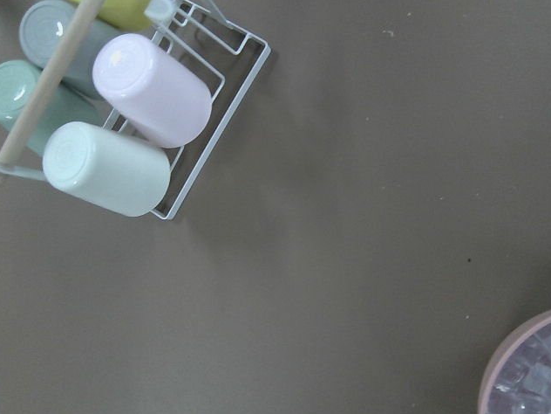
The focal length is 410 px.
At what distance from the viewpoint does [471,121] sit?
15.52 inches

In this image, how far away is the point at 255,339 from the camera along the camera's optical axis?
17.13 inches

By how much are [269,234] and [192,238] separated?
9.1 cm

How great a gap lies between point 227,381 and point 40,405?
9.99 inches

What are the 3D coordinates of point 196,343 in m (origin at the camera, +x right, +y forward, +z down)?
(-0.088, 0.452, 0.152)

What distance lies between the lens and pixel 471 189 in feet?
1.28

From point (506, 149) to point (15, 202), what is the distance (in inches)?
22.73

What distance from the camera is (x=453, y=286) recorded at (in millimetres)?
390

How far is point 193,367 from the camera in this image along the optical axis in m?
0.45

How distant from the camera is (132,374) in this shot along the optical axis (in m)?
0.47

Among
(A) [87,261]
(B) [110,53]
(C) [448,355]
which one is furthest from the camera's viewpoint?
(A) [87,261]

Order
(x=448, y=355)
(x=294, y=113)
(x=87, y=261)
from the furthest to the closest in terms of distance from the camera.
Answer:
(x=87, y=261) → (x=294, y=113) → (x=448, y=355)

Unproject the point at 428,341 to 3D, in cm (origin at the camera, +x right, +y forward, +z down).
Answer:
(14.8, 39.2, 13.1)

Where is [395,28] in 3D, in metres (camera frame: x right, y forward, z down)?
(0.123, 0.418, -0.183)

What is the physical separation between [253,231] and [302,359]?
144mm

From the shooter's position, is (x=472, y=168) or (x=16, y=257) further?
(x=16, y=257)

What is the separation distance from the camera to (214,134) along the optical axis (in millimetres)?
453

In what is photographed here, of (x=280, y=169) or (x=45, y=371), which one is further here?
(x=45, y=371)

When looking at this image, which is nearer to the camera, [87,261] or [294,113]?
[294,113]

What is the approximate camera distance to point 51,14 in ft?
1.07

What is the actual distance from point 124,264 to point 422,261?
334mm

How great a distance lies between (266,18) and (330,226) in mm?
242

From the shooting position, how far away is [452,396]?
1.260 ft
